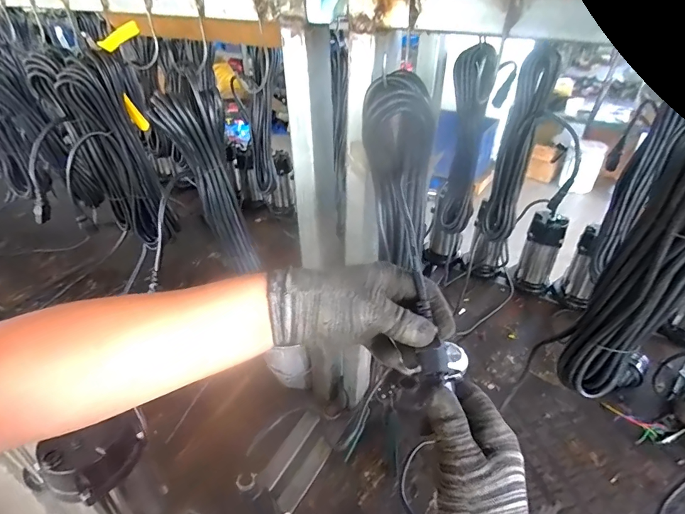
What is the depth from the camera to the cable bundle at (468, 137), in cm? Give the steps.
Edges: (480, 41), (456, 233)
Actual size across the line of sight ≈ 37.1 cm
Apparent size = √((480 - 456)² + (233 - 41)²) = 193 px
Focal length ≈ 410 px
Distance from the camera = focal length × actual size / apparent size = 410 × 37.1 / 193 = 78.8 cm
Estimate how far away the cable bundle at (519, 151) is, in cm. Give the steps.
Edges: (548, 41), (489, 241)
Actual size across the line of sight ≈ 37.8 cm
Apparent size = √((548 - 489)² + (241 - 41)²) = 209 px
Distance from the camera = focal length × actual size / apparent size = 410 × 37.8 / 209 = 74.2 cm
